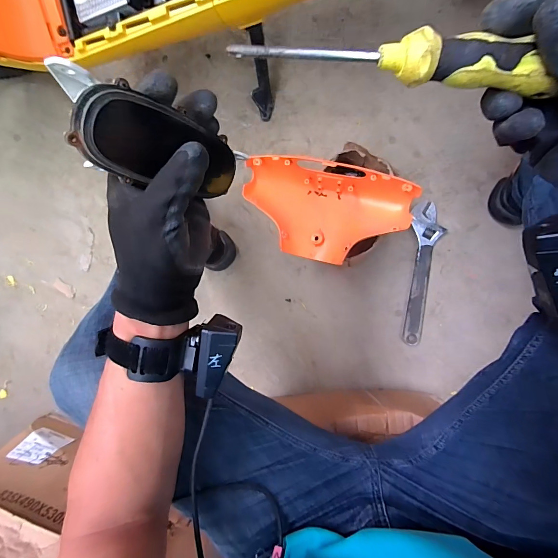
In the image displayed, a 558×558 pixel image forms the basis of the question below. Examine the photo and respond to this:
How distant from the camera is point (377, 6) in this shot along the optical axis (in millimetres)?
663

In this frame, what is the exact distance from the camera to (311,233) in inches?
24.37

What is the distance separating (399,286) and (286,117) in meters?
0.451

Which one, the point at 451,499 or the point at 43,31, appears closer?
the point at 451,499

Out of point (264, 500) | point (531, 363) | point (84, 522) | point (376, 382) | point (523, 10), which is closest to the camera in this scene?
point (523, 10)

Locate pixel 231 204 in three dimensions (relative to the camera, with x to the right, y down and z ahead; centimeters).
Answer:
(-11.2, -17.4, 74.6)

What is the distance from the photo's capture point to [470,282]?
2.251 ft

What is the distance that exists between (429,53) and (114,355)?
0.947 ft

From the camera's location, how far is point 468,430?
365 millimetres

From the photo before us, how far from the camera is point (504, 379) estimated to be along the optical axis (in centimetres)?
34.3

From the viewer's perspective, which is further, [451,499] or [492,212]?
[492,212]

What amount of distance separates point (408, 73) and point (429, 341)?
0.638 metres

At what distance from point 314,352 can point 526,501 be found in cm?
47.8

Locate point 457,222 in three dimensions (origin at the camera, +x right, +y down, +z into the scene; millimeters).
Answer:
(374, -117, 671)

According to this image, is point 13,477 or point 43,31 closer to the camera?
point 43,31

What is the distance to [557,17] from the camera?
0.155 metres

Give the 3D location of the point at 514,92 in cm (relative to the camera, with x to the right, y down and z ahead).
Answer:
(13.9, -11.0, 18.9)

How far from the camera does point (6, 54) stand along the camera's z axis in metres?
0.507

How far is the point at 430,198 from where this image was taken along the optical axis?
2.240 ft

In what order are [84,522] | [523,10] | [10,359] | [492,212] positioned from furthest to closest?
1. [10,359]
2. [492,212]
3. [84,522]
4. [523,10]

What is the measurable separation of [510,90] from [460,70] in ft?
0.122

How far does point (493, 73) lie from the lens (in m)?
0.180

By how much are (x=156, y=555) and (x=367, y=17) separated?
0.921 meters
